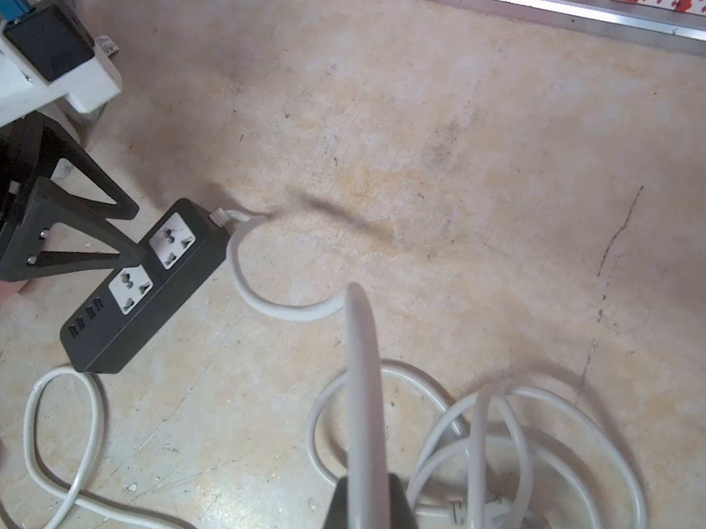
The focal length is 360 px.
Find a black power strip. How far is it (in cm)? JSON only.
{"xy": [142, 294], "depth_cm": 29.3}
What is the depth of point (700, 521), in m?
0.205
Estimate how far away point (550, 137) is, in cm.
26.6
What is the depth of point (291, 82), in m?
0.335
